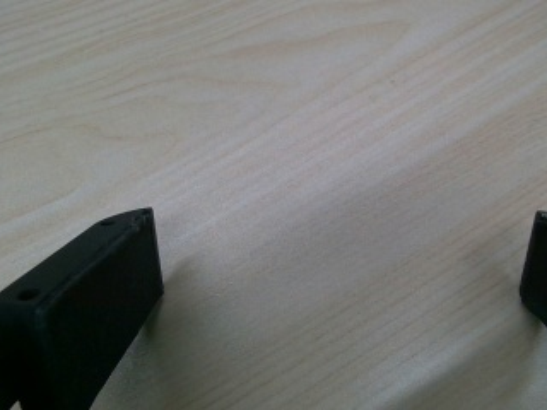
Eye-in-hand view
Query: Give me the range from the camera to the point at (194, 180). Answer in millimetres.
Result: 116 mm.
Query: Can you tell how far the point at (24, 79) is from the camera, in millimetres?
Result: 141 mm.
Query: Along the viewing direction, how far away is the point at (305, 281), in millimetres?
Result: 100 mm.
